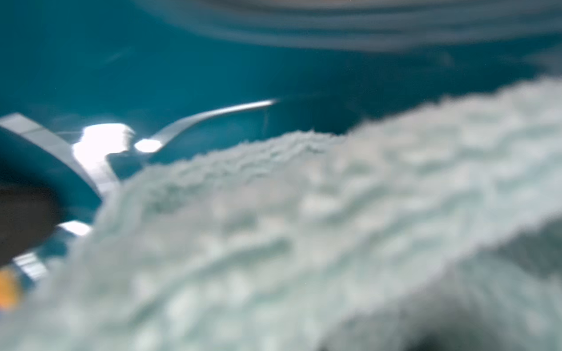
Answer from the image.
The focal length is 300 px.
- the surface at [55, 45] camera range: 8 centimetres.
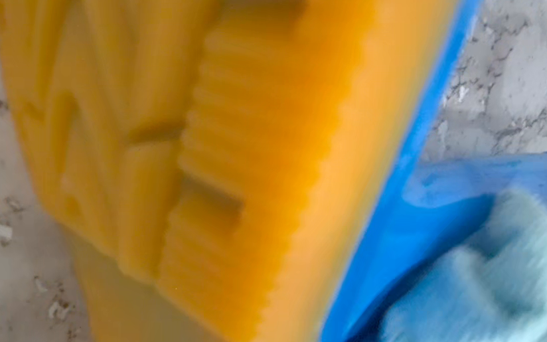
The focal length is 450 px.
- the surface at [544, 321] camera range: 17 centimetres.
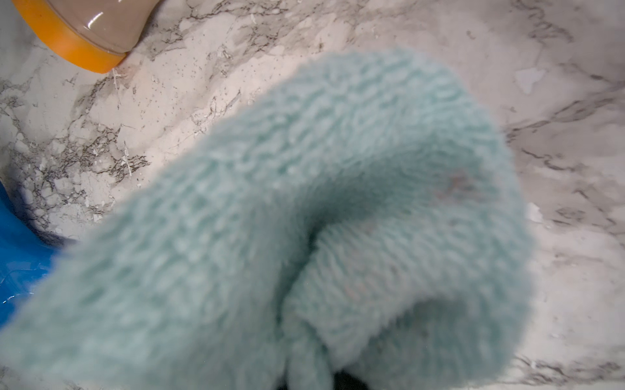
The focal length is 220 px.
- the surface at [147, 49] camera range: 23 centimetres.
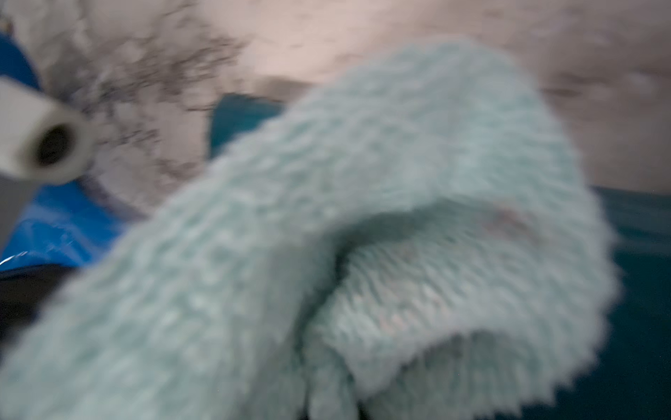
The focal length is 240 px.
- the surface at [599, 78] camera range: 9 centimetres.
